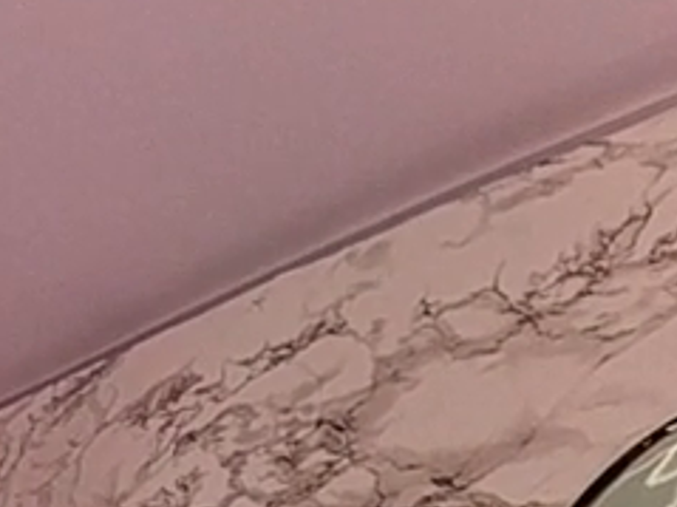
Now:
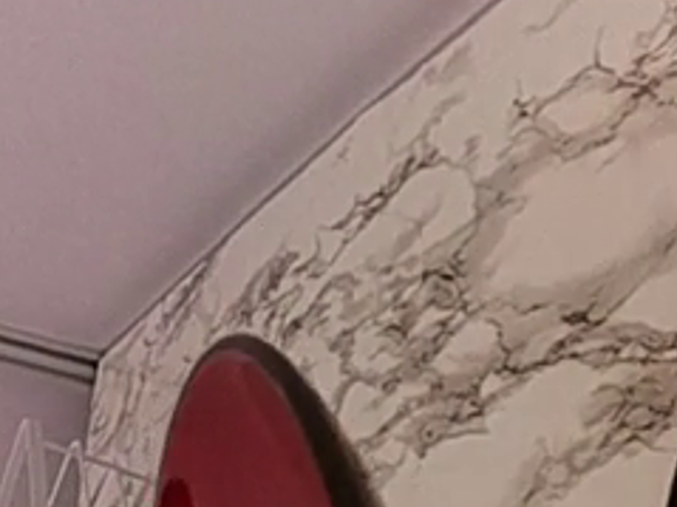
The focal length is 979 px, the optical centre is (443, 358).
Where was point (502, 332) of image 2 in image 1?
[380, 481]
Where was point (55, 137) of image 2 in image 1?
[8, 220]
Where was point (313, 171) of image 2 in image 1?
[227, 309]
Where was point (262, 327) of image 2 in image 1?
[156, 431]
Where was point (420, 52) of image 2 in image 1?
[345, 235]
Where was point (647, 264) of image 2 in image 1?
[506, 452]
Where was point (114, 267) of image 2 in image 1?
[16, 343]
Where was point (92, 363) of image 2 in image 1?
out of view
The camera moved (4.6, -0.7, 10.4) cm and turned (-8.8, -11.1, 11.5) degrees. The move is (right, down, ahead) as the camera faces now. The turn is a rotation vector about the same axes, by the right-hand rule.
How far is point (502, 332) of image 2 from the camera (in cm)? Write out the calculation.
In image 1: (380, 481)
Lens distortion: small
Corrected for the turn = (380, 481) rotated by (8.8, 11.1, -11.5) degrees = (580, 322)
Parallax in x = 580 - 502 = 78 px
Pixels from centre = 580 - 443 = 137 px
Depth = (focal length * move right - pixels from centre * move ahead) / parallax = (979 * 4.6 - 137 * 10.4) / 78 = (4503.4 - 1424.8) / 78 = 3078.6 / 78 = 39.5 cm
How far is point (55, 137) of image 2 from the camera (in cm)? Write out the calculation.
In image 1: (8, 220)
Lens distortion: too large to triangulate
Depth ≈ 62.7 cm
